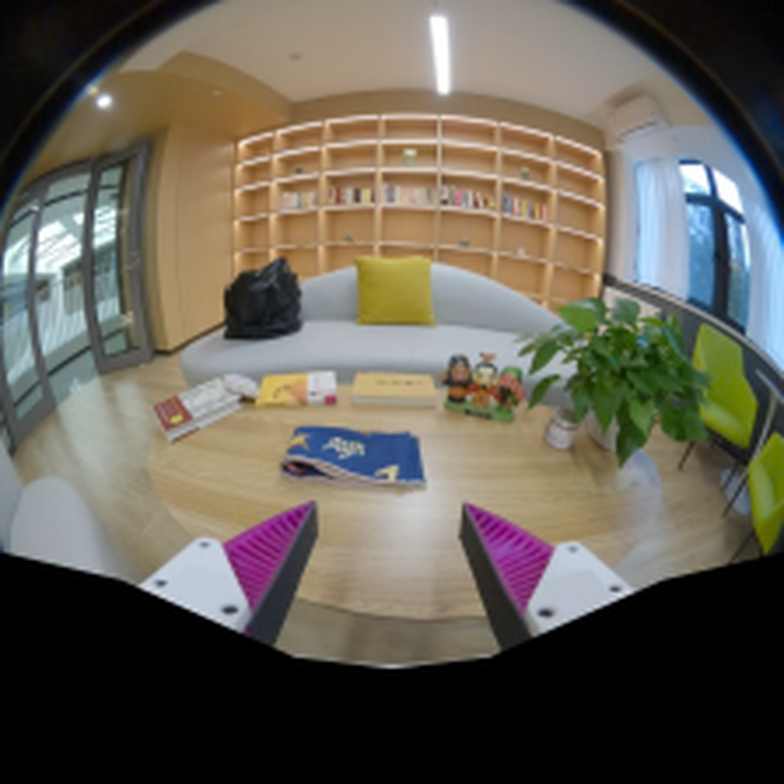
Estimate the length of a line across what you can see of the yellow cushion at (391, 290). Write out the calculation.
Real size ≈ 36.3 cm
Edges: (358, 290), (428, 290)
Size in pixels = 428 - 358 = 70 px
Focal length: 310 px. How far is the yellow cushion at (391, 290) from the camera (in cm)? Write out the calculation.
Distance from the camera = focal length · real size / size in pixels = 310 · 36.3 / 70 = 160.8 cm
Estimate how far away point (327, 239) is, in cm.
281.7
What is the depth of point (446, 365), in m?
1.160
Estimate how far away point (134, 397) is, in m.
1.559
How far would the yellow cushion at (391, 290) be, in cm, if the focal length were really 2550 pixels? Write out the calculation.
Distance from the camera = focal length · real size / size in pixels = 2550 · 36.3 / 70 = 1322.4 cm
